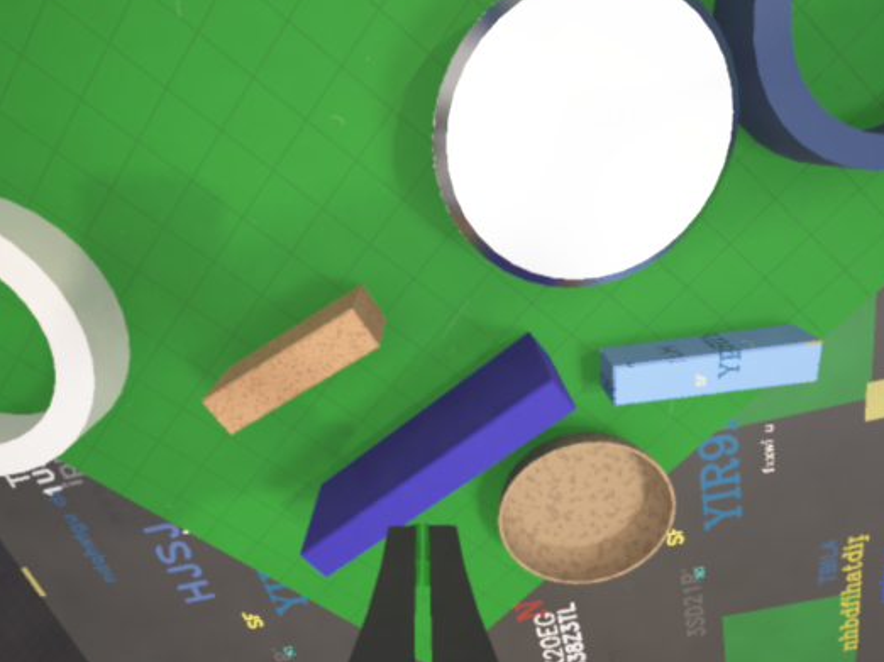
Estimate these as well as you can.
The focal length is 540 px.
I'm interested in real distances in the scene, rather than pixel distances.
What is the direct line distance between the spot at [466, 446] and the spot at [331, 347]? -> about 55mm
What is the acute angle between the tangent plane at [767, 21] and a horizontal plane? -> about 0 degrees
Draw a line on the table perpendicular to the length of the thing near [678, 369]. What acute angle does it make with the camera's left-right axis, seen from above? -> about 85 degrees
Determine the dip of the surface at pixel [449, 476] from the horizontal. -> about 0 degrees
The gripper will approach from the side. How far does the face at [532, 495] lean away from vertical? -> about 90 degrees
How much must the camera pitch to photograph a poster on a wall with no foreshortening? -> about 70 degrees
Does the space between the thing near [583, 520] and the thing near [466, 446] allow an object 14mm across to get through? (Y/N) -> Y
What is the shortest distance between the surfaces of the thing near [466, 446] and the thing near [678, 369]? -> about 19mm
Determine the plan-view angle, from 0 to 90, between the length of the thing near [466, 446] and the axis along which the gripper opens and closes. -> about 40 degrees
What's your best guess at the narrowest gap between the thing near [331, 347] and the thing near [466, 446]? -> about 39mm
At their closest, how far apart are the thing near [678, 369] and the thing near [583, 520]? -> about 16mm
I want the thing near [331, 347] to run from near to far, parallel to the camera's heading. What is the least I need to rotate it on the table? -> about 61 degrees
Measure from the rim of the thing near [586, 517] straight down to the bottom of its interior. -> about 15mm
